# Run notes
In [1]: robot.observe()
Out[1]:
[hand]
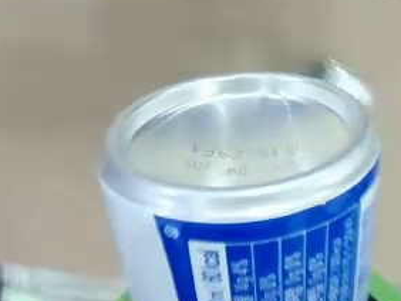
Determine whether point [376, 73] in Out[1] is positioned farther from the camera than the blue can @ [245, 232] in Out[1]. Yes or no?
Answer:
Yes.
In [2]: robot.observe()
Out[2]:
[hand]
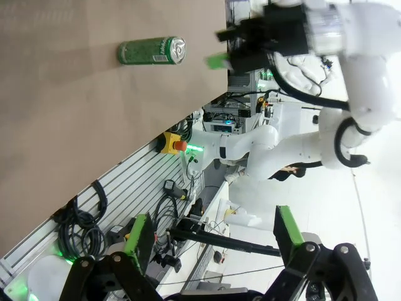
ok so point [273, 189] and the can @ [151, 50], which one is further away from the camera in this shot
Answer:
Comparing point [273, 189] with the can @ [151, 50], the object at greater depth is point [273, 189].
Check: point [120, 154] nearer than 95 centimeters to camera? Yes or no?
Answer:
Yes.
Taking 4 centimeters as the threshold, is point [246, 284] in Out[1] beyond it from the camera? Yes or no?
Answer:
Yes.
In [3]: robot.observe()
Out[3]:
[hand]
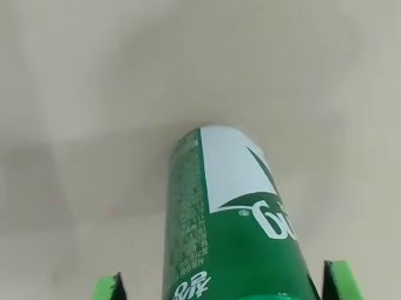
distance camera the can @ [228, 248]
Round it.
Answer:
The can @ [228, 248] appears at a camera distance of 12 centimeters.
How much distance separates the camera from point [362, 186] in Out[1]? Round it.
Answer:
Point [362, 186] in Out[1] lies at roughly 9 centimeters from the camera.
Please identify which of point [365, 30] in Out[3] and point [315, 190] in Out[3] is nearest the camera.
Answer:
Looking at point [365, 30] in Out[3] and point [315, 190] in Out[3], what sits nearer the lens is point [365, 30] in Out[3].
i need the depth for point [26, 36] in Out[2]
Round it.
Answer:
Looking through the camera, point [26, 36] in Out[2] is about 22 centimeters away.
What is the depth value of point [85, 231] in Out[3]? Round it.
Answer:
The distance from the camera to point [85, 231] in Out[3] is 24 centimeters.
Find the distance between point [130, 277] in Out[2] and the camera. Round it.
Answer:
In camera coordinates, point [130, 277] in Out[2] has a depth of 8 centimeters.
